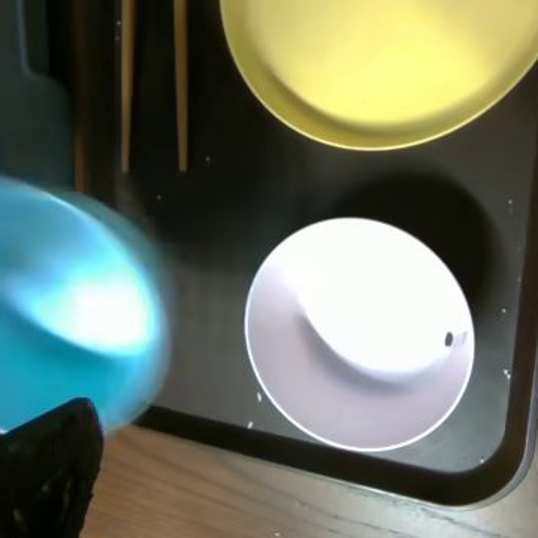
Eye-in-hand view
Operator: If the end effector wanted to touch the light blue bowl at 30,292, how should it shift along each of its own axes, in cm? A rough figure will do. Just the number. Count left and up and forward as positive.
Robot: (15, -4, 14)
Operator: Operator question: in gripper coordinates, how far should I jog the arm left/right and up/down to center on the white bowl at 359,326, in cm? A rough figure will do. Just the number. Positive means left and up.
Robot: (-1, -8)
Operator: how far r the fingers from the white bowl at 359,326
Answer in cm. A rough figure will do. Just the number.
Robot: 19
